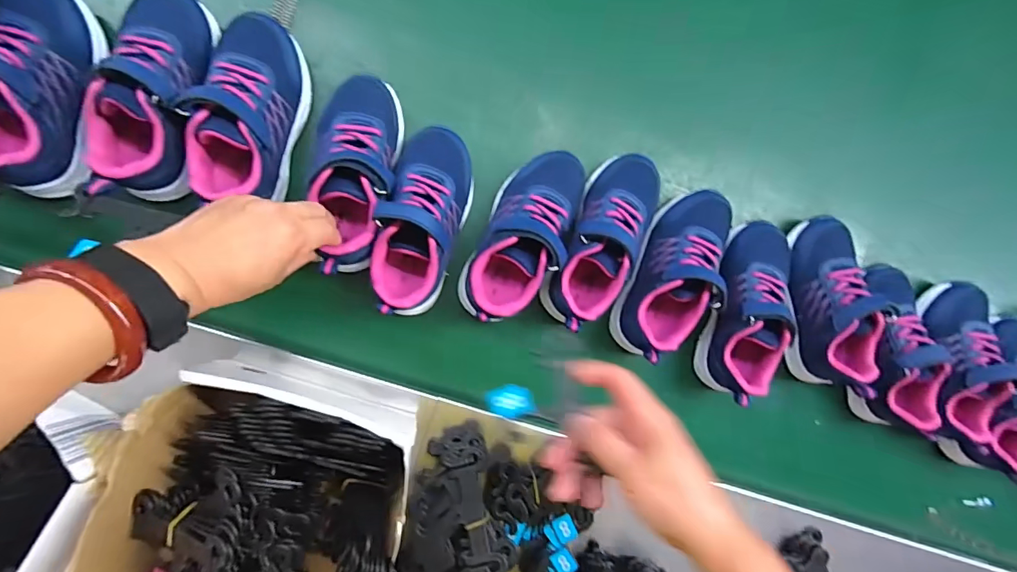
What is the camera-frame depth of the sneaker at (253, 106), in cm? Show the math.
Opposite edges: (246, 12), (246, 194)
True size across the view ≈ 15.1 cm
Size in the image = 194 - 12 = 182 px
Focal length ≈ 460 px
Depth = focal length × true size / size in the image = 460 × 15.1 / 182 = 38.2 cm
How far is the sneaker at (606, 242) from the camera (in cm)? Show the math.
Opposite edges: (642, 154), (567, 328)
True size across the view ≈ 17.3 cm
Size in the image = √((642 - 567)² + (328 - 154)²) = 189 px
Depth = focal length × true size / size in the image = 460 × 17.3 / 189 = 42.1 cm
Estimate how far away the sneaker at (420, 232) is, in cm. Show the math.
Opposite edges: (449, 129), (383, 313)
True size across the view ≈ 17.0 cm
Size in the image = √((449 - 383)² + (313 - 129)²) = 195 px
Depth = focal length × true size / size in the image = 460 × 17.0 / 195 = 40.1 cm
